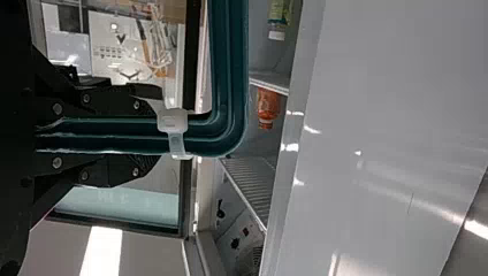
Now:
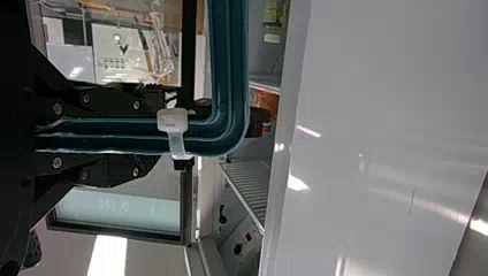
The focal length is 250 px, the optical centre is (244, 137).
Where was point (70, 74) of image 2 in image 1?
[66, 62]
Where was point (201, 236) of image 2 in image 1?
[199, 229]
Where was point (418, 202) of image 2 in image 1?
[416, 203]
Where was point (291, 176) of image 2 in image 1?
[296, 178]
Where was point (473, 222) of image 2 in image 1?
[468, 223]
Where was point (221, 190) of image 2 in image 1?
[220, 185]
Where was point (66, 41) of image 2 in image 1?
[61, 28]
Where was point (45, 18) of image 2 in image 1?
[41, 3]
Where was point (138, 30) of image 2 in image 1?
[136, 19]
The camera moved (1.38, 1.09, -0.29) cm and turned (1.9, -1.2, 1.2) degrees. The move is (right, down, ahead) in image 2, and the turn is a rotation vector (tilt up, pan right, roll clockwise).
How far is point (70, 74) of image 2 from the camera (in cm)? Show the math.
Match in image 1: (66, 62)
Lens distortion: small
Without the rotation = (66, 62) rotated by (-1.9, 1.2, -1.2) degrees = (74, 76)
Disparity in x = 74 − 70 = 4 px, too small to triangulate
Estimated depth ≈ 71.0 cm
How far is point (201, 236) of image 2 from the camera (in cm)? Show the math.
Match in image 1: (199, 229)
Lens distortion: small
Without the rotation = (199, 229) rotated by (-1.9, 1.2, -1.2) degrees = (206, 239)
Disparity in x = 206 − 201 = 5 px, too small to triangulate
Estimated depth ≈ 85.3 cm
